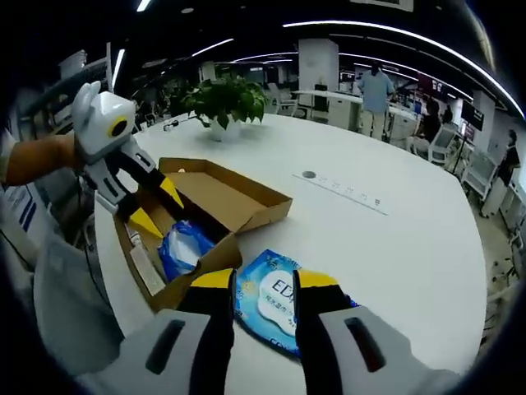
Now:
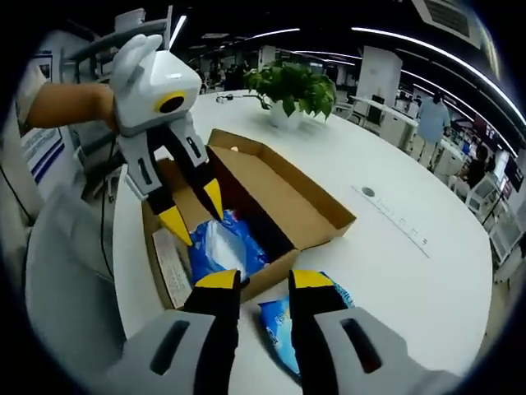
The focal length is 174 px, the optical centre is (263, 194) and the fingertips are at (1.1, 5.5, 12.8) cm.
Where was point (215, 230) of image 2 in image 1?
[176, 238]
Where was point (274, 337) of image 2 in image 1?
[238, 310]
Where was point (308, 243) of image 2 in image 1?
[243, 226]
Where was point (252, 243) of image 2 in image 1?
[205, 240]
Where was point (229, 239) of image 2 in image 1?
[187, 242]
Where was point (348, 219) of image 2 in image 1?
[283, 200]
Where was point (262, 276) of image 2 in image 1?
[209, 258]
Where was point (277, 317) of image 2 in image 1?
[237, 293]
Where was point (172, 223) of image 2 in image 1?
[141, 222]
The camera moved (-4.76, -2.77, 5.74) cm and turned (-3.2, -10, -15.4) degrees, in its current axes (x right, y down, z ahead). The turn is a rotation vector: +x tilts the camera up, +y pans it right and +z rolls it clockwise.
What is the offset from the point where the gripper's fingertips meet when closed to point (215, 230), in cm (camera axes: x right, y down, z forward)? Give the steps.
Match in image 1: (176, 238)
Lens distortion: noticeable, but triangulation still works here
Corrected for the turn = (176, 238) rotated by (3.2, 10, 15.4) degrees = (205, 206)
Disparity in y = 206 - 230 = -24 px
Pixels from centre = 206 - 194 = 12 px
Depth = (focal length × move down - pixels from centre × move ahead) / disparity = (174 × (-2.77) - 12 × 5.74) / (-24) = (-481.98 - 68.88) / (-24) = -550.86 / (-24) = 23.0 cm
Right of the camera ≈ -6.6 cm
Down from the camera ≈ 4.9 cm
From the fingertips = (right, down, depth) - fingertips = (-6.6, 4.9, 23.0) - (1.1, 5.5, 12.8) = (-7.7, -0.6, 10.2) cm
Is that point where the fingertips would close? no
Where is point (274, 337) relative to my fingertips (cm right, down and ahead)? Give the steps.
Match in image 1: (238, 310)
Lens distortion: too large to triangulate
Estimated depth ≈ 14.5 cm
Right of the camera ≈ 1.1 cm
Down from the camera ≈ 16.0 cm
From the fingertips = (right, down, depth) - fingertips = (1.1, 16.0, 14.5) - (1.1, 5.5, 12.8) = (0.0, 10.5, 1.7) cm
Is that point where the fingertips would close? no
